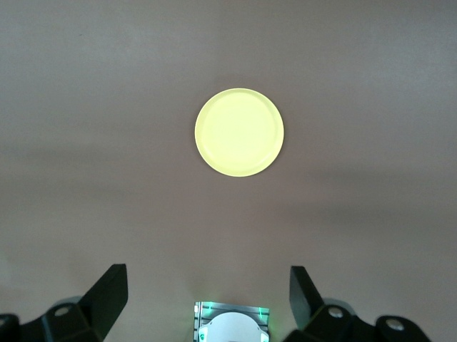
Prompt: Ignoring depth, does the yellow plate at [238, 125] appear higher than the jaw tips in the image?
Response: Yes.

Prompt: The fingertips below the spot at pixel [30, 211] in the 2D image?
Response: Yes.

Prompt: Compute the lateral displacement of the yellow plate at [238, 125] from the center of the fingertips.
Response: 33 mm right.

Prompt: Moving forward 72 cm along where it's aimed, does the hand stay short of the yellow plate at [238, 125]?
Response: No.

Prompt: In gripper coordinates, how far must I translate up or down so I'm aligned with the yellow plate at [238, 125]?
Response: 110 mm up.

